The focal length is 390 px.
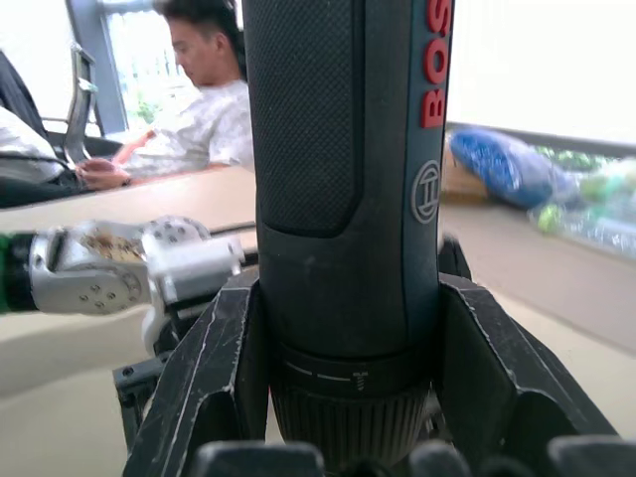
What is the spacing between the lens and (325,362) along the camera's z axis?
0.073 metres

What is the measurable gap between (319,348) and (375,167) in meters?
0.035

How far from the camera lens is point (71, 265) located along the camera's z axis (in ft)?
0.877

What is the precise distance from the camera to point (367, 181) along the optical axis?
0.205ft

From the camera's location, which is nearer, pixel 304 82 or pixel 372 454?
pixel 304 82

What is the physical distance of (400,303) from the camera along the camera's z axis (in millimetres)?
70

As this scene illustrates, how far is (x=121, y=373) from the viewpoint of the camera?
20.5cm

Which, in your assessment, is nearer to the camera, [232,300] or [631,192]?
[232,300]

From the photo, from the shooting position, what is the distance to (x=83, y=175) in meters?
1.043

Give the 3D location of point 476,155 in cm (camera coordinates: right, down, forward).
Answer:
(22.9, -11.1, 55.9)

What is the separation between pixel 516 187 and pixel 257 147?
52.0cm

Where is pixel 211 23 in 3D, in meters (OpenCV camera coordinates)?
(-0.282, -0.558, 1.034)

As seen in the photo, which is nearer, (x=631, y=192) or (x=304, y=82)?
(x=304, y=82)

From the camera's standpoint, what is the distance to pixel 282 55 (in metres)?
0.061

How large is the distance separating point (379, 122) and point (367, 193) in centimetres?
1.1

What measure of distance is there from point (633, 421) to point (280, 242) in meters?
0.285

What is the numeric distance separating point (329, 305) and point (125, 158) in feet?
4.217

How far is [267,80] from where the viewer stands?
6.5cm

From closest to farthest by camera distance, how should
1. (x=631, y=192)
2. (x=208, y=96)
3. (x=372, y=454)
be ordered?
1. (x=372, y=454)
2. (x=631, y=192)
3. (x=208, y=96)

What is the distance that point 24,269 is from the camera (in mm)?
261

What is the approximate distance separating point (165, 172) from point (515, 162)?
3.098 ft

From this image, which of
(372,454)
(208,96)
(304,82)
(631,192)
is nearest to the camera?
(304,82)

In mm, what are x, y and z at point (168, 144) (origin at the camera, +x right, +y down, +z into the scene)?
(-435, -259, 1142)
